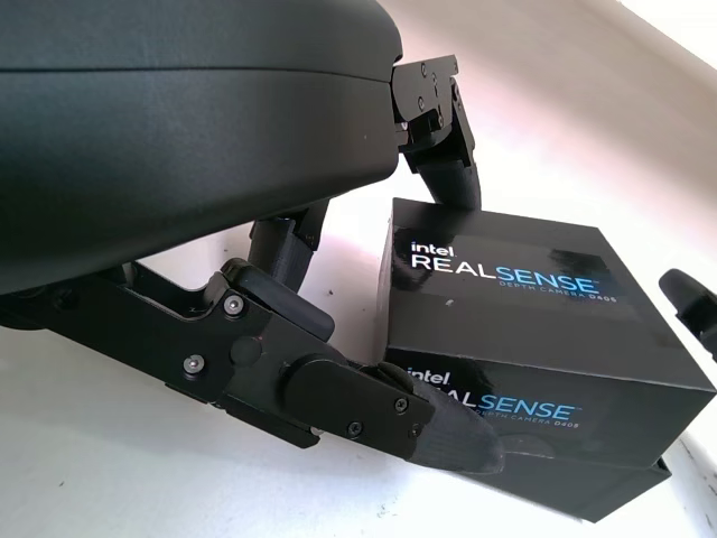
1. Which is at a greater distance from the camera, the spot at [267, 321] or the spot at [502, 402]?
spot at [502, 402]
2. what is distance between the spot at [267, 321] and the spot at [515, 402]
Answer in inches. Roughly is fine. Leave out the unit.
3
3. the camera and the spot at [608, 399] more than 2 inches apart? Yes or no?
yes
4. Tell me the distance from the viewpoint to the spot at [528, 424]. Answer in inches. Roughly is fine. Leave out the unit.
5
5. Depth reading at the spot at [546, 420]? Answer in inches. Roughly is fine. Leave out the unit.
5
6. Check whether the distance from the camera to the spot at [515, 402] is below 2 inches. Yes or no?
no
